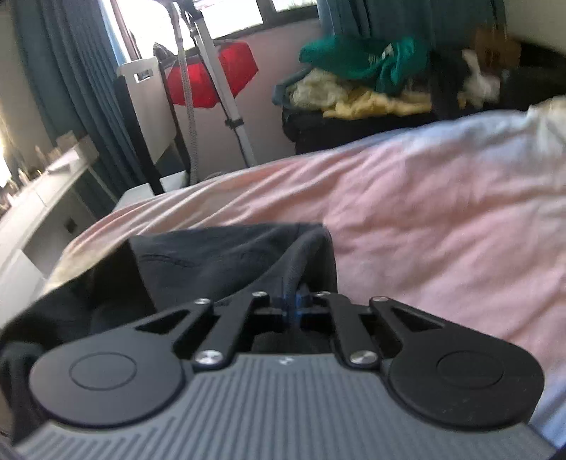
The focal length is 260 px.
1. Which is closer to where the photo was taken from, the spot at x=225, y=401 or the pink cover at x=424, y=212?
spot at x=225, y=401
2. Which is closer to where the photo was taken from, the spot at x=453, y=197 or the spot at x=319, y=110?
spot at x=453, y=197
3. Which is closer to where the photo was taken from, the spot at x=310, y=37 or the spot at x=505, y=265?
spot at x=505, y=265
4. Which is closer to where the photo was taken from, the spot at x=467, y=277 or the spot at x=345, y=27?
spot at x=467, y=277
